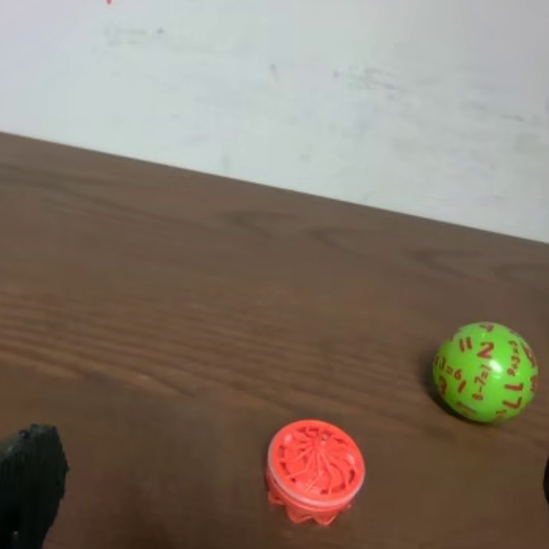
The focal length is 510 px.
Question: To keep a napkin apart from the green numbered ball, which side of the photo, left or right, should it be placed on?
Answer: left

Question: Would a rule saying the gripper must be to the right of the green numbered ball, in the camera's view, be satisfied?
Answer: no

